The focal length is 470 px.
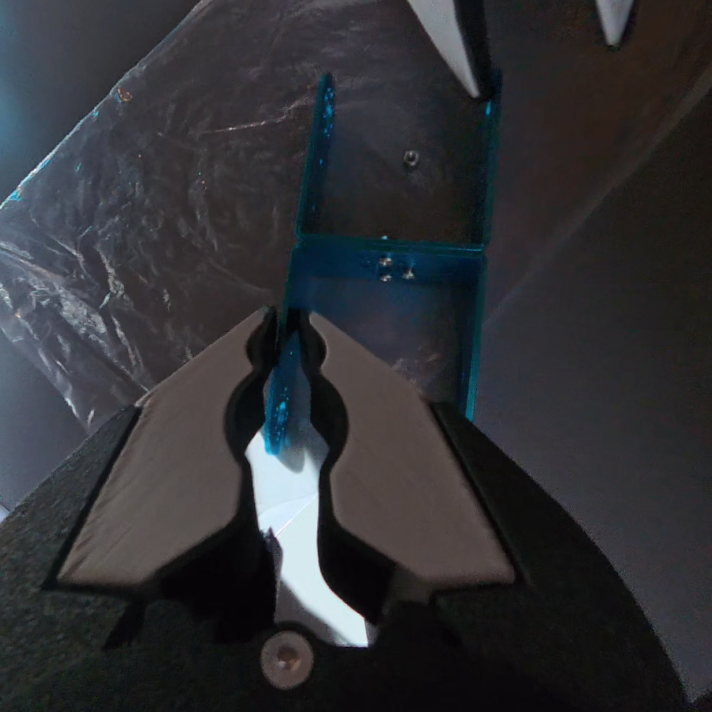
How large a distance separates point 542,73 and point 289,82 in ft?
0.296

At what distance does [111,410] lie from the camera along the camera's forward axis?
0.521 feet

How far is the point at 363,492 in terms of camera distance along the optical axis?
7.7cm

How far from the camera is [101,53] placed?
0.619ft

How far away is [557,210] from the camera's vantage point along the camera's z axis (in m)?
0.162

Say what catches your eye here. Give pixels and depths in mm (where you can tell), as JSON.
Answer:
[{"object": "small nut", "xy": [411, 159], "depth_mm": 169}, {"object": "clear plastic sheet", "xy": [159, 193]}, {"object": "blue H-shaped metal bracket", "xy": [390, 269], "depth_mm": 153}]

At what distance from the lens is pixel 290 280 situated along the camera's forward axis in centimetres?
14.1

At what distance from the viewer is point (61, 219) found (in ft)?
0.575

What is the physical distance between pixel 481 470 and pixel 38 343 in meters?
0.168

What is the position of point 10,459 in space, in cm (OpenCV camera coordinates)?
(-13.0, 3.8, 15.7)

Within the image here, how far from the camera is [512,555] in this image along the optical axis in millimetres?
70

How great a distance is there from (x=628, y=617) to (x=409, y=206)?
13.4 centimetres

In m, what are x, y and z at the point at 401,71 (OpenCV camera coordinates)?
(0.015, -0.105, 0.176)

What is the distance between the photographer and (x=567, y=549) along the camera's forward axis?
73 mm
